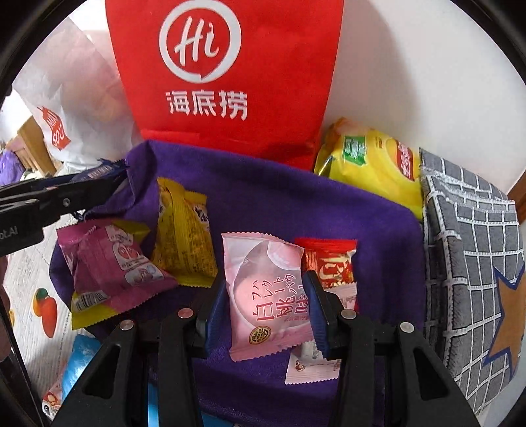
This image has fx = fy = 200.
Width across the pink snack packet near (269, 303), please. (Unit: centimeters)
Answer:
3.7 cm.
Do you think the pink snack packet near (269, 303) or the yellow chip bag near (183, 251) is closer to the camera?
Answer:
The pink snack packet.
